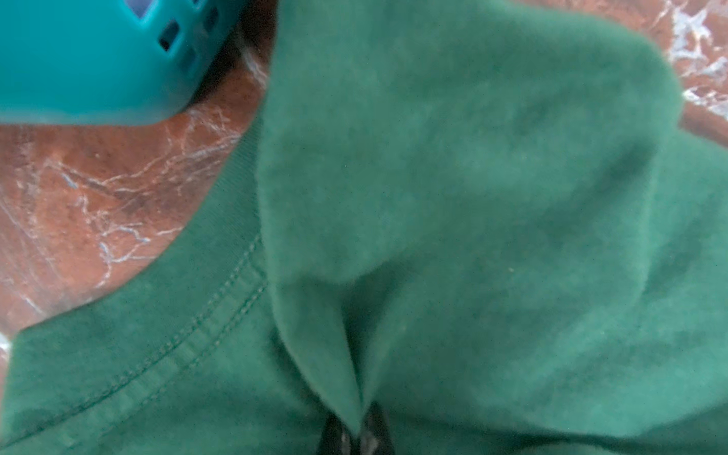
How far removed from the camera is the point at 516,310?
0.308ft

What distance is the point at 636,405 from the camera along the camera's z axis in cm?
9.3

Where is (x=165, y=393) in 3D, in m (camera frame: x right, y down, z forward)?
(-0.055, 0.043, 0.094)

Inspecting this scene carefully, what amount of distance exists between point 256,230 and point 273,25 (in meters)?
0.056

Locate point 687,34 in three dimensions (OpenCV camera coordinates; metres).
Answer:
(0.098, -0.055, 0.107)

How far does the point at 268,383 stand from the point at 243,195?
0.050 meters

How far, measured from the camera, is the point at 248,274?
0.317ft

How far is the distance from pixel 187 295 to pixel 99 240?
0.099 ft

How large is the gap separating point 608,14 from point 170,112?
0.129m

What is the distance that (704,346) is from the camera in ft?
0.301

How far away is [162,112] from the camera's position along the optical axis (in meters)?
0.085

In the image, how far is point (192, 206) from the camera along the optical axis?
9.9cm

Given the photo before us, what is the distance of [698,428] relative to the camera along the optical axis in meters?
0.092

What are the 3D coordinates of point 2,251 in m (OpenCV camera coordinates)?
(-0.105, 0.006, 0.096)

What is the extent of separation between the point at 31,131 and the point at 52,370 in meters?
0.064

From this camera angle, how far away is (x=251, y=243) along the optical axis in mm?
97

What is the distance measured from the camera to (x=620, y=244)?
3.72 inches

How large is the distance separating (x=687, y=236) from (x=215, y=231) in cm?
13.2
